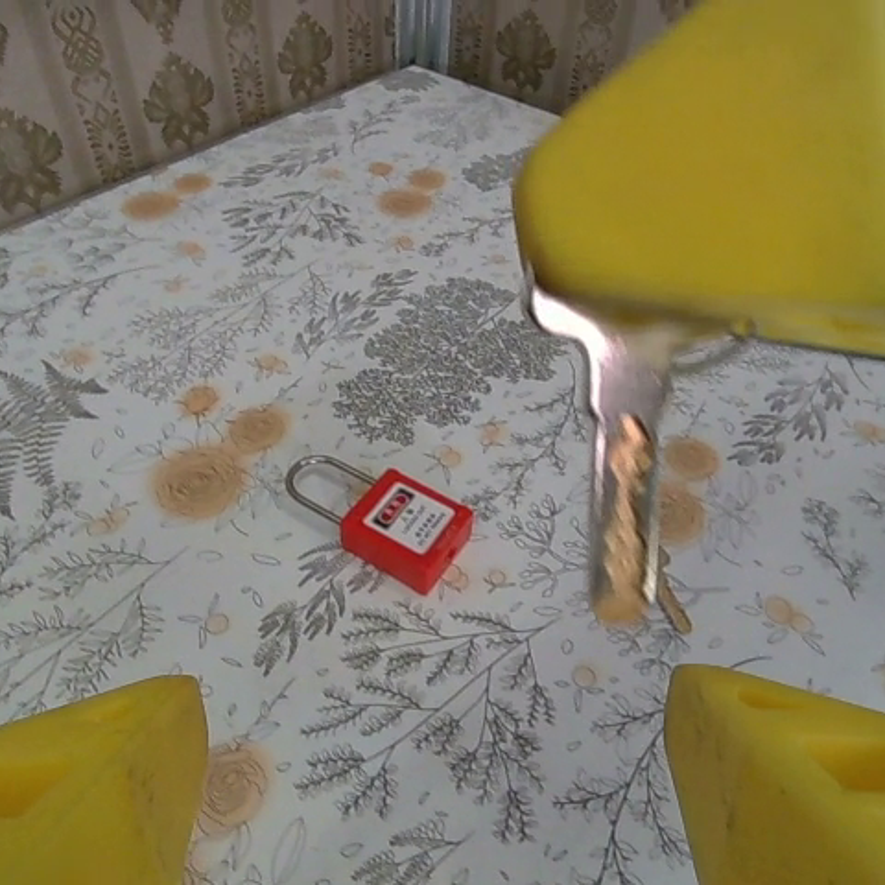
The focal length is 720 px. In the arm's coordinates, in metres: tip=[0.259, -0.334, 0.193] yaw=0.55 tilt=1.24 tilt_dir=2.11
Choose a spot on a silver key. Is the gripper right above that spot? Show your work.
Silver key: pixel (622, 498)
Spot straight below the gripper: below the image
Offset right in the image ≈ 0.020 m
Offset up in the image ≈ 0.012 m
Image right, in the arm's axes = (cos(yaw), sin(yaw)) = (cos(0.55), sin(0.55)) = (0.853, 0.523)
Image up, in the arm's axes = (-sin(yaw), cos(yaw)) = (-0.523, 0.853)
Move = offset right × image right + offset up × image up = 0.020 × (0.853, 0.523) + 0.012 × (-0.523, 0.853) = (0.011, 0.021) m
Target = tip + move = (0.259, -0.334) + (0.011, 0.021) = (0.270, -0.313) m
Distance to move = √(0.011² + 0.021²) = 0.024 m
Lined up (within 0.02 m)? 0.024 ≥ 0.02, so no
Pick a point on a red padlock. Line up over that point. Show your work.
Red padlock: pixel (404, 530)
Spot straight below the gripper: below the image
Offset right in the image ≈ -0.005 m
Offset up in the image ≈ 0.147 m
Image right, in the arm's axes = (cos(yaw), sin(yaw)) = (cos(0.55), sin(0.55)) = (0.853, 0.523)
Image up, in the arm's axes = (-sin(yaw), cos(yaw)) = (-0.523, 0.853)
Move = offset right × image right + offset up × image up = -0.005 × (0.853, 0.523) + 0.147 × (-0.523, 0.853) = (-0.081, 0.123) m
Target = tip + move = (0.259, -0.334) + (-0.081, 0.123) = (0.178, -0.211) m
Distance to move = √((-0.081)² + 0.123²) = 0.147 m
Already lined up (within 0.02 m)? 0.147 ≥ 0.02, so no
